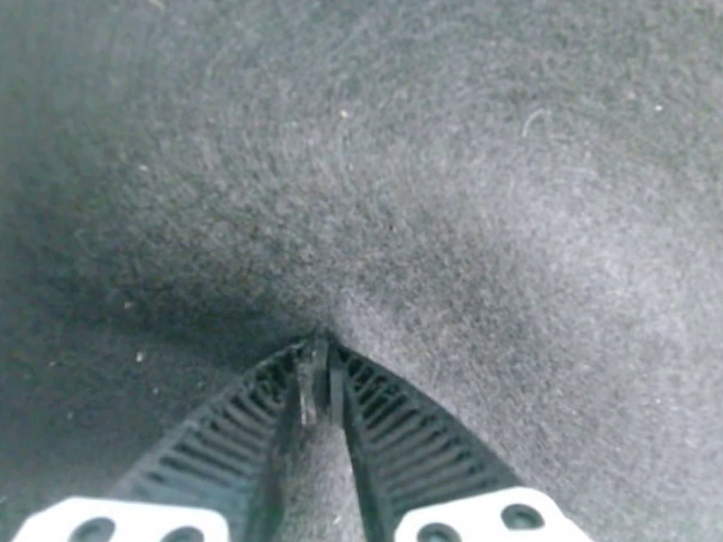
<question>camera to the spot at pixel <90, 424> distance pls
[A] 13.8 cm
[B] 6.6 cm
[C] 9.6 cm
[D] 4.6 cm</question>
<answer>[A] 13.8 cm</answer>
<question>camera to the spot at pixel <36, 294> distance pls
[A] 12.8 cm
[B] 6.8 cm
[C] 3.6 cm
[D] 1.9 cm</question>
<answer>[A] 12.8 cm</answer>
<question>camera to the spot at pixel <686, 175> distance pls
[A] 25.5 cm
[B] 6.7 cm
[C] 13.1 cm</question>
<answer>[C] 13.1 cm</answer>
